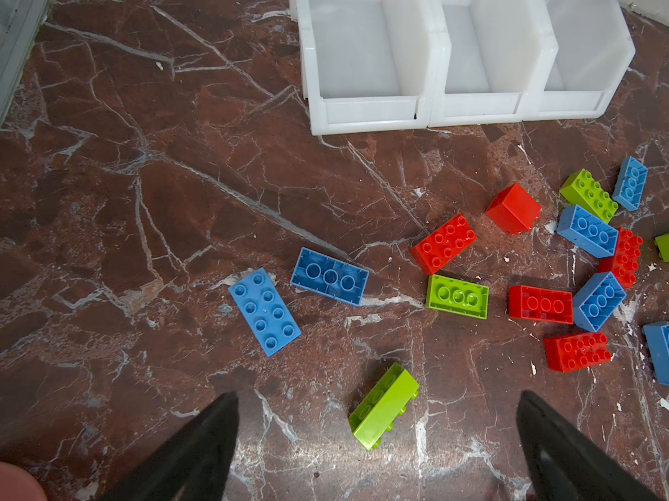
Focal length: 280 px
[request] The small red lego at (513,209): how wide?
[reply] 4.9 centimeters.
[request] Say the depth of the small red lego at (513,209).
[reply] 29.9 centimeters.
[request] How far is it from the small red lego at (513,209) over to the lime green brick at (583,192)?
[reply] 11.7 centimeters.
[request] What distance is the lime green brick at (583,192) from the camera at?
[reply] 34.1 centimeters.
